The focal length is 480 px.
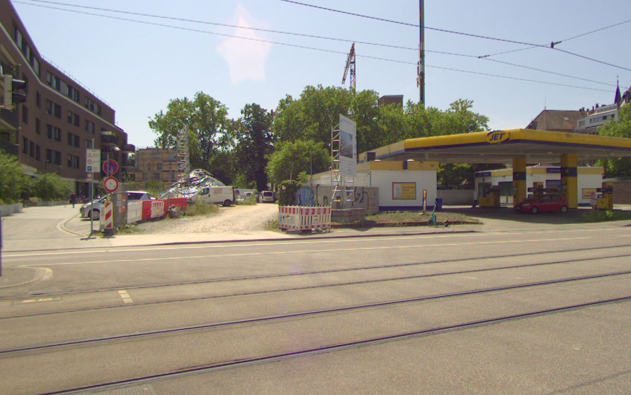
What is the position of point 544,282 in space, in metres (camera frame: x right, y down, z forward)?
(3.99, 1.42, 8.77)

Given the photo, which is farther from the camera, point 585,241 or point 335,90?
point 335,90

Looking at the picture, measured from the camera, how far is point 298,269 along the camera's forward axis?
992 cm

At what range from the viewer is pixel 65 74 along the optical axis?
63654 millimetres

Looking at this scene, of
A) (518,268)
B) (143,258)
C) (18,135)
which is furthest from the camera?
(18,135)

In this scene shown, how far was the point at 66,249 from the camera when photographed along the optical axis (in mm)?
13538

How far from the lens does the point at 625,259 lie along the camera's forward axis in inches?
456

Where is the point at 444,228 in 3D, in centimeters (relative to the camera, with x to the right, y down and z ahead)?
(583, 134, 2249)

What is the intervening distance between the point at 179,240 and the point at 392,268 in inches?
363

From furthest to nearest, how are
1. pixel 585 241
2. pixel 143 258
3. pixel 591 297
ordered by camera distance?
pixel 585 241 → pixel 143 258 → pixel 591 297

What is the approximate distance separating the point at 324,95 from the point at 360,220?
54310 mm

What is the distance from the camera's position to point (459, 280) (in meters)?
8.72

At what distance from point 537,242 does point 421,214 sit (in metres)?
11.5

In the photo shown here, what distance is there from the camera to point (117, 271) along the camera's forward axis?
943 centimetres

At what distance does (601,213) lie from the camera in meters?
32.4

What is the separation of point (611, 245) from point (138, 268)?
43.6 feet

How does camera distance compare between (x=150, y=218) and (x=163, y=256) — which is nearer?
(x=163, y=256)

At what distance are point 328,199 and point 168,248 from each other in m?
12.7

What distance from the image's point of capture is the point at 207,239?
17.3 meters

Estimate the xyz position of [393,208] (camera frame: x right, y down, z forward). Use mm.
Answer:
(5007, 643, 31871)

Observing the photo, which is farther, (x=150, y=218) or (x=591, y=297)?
(x=150, y=218)

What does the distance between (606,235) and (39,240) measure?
1969 cm

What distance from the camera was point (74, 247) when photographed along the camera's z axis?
45.9ft
